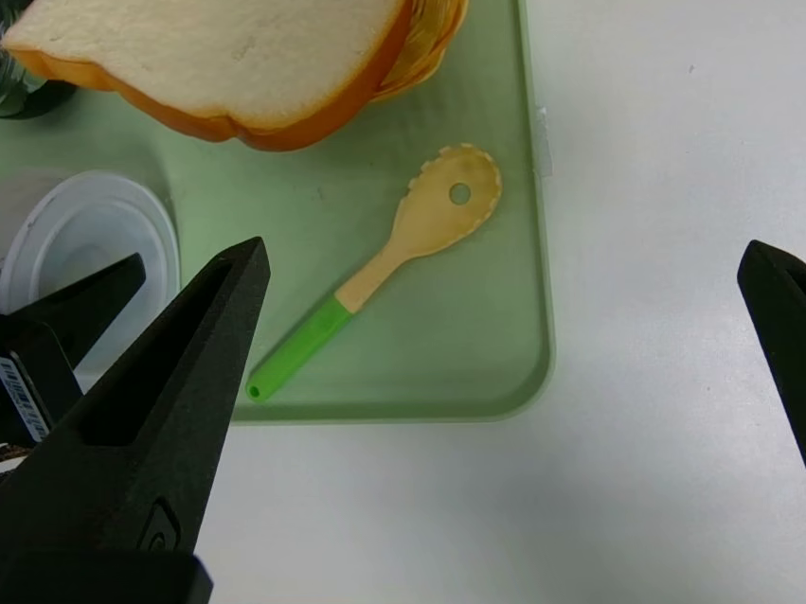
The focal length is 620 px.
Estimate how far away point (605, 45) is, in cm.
26.3
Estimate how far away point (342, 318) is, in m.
0.296
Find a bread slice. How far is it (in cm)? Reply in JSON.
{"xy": [239, 34], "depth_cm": 22.2}
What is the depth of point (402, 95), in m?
0.285
